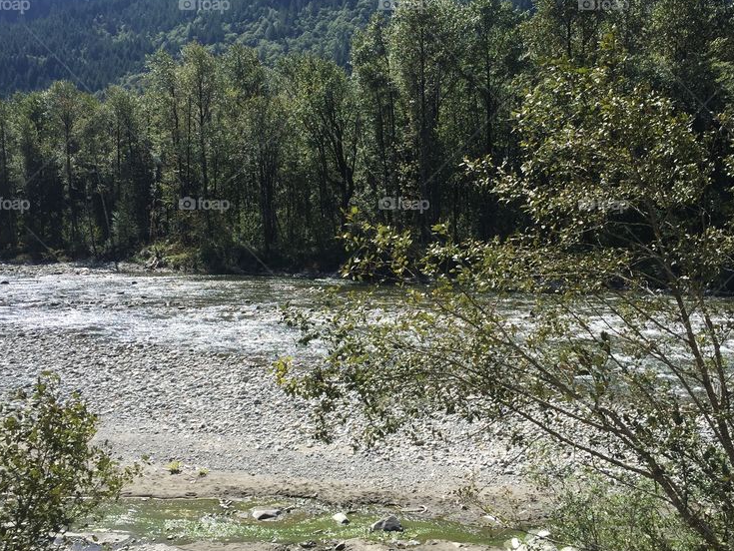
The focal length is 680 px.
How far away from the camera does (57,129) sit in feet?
238

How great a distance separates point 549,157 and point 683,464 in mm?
2645

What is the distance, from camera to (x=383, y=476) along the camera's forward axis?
42.5 feet

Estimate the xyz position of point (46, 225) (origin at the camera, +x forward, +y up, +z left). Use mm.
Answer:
(76120, 5603, 35462)

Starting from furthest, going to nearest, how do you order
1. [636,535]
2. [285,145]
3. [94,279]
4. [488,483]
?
[285,145]
[94,279]
[488,483]
[636,535]

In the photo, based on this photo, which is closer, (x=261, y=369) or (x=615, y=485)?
(x=615, y=485)

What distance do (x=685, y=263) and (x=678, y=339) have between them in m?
0.70

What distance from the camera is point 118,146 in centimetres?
6792

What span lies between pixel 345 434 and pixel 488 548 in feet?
16.2

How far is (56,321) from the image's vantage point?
2736cm

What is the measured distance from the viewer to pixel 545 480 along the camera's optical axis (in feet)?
23.2

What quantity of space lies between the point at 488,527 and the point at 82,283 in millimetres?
37959

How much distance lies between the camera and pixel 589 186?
5.31 metres

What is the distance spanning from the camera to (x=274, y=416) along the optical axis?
15956 mm

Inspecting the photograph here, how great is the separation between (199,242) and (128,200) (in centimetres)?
1578

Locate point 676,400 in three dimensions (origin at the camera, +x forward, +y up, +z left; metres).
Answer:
(5.59, -1.04, -2.57)

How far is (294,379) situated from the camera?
17.4 feet

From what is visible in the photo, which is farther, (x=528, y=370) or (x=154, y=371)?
(x=154, y=371)

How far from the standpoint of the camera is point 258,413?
16201 millimetres

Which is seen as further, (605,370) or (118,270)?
(118,270)

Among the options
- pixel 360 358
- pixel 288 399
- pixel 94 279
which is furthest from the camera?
pixel 94 279

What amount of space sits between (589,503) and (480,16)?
142ft

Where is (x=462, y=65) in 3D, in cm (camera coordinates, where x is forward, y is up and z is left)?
(4524, 1411, -644)
